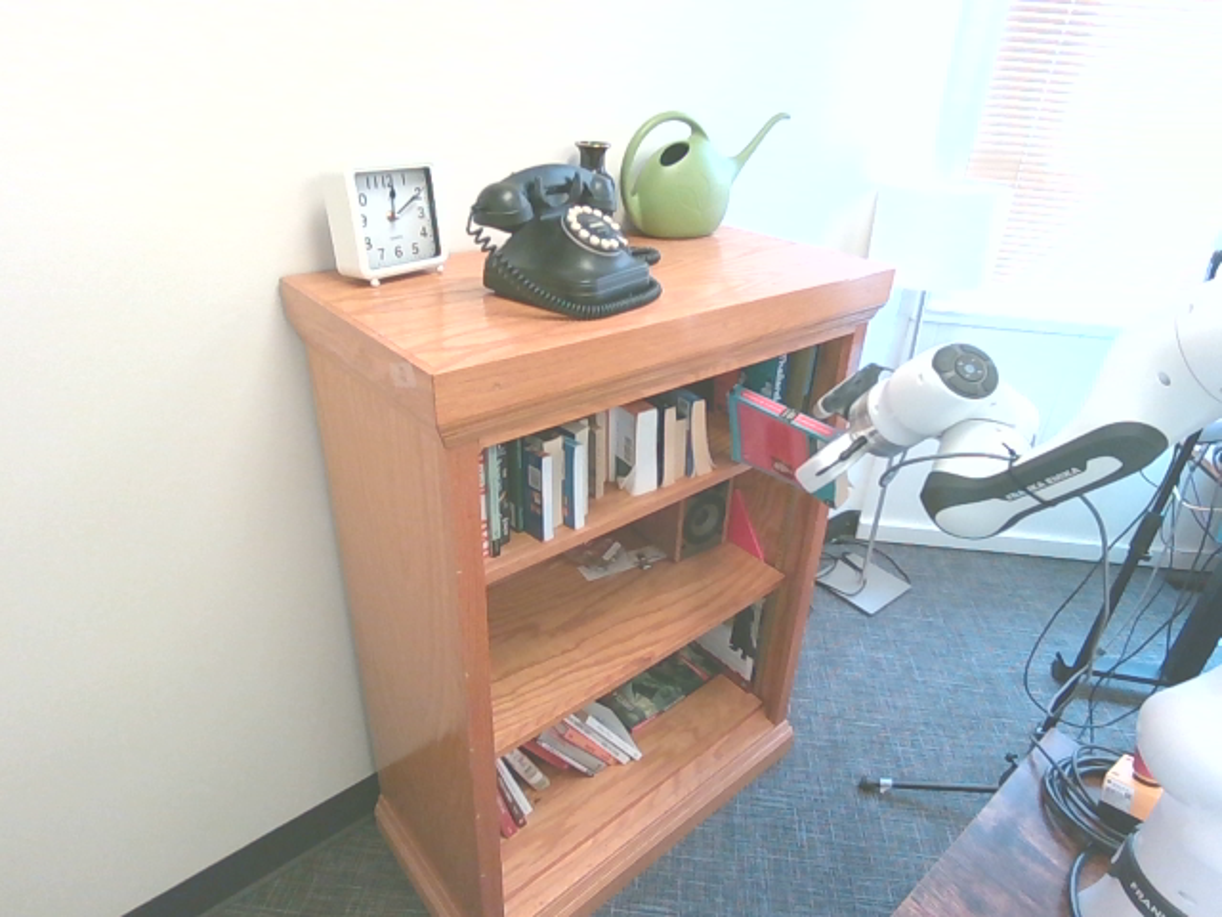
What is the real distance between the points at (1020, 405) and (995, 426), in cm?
3.9
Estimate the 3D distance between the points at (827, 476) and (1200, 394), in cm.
38.7
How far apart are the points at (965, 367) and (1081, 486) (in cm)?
16.1
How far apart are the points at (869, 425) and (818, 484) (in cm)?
10.2
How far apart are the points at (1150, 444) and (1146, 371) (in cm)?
6.5
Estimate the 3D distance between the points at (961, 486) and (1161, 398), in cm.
20.4
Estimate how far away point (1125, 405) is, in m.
0.67
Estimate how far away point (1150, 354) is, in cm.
65.2
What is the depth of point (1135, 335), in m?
0.67
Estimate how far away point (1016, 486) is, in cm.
76.3
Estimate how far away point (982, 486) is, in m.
0.79
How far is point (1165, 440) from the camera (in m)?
0.66
